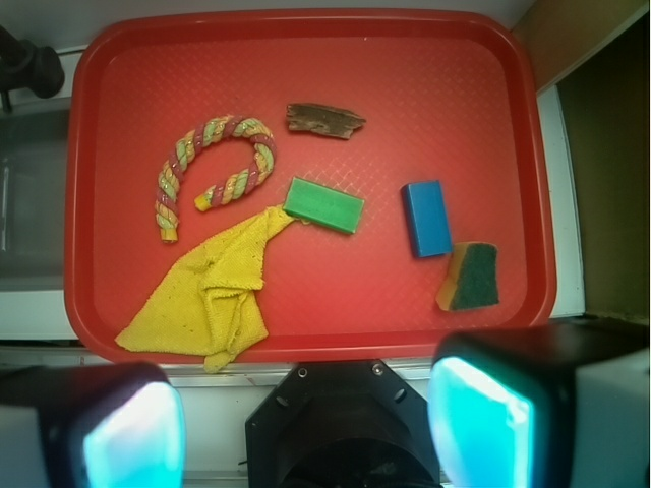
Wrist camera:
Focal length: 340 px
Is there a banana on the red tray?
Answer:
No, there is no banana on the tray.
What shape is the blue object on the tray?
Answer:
The blue object is a rectangular block.
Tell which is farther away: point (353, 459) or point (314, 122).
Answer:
Point (314, 122).
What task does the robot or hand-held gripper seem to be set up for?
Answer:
It seems to be set up to pick up or move the assorted small objects on the tray.
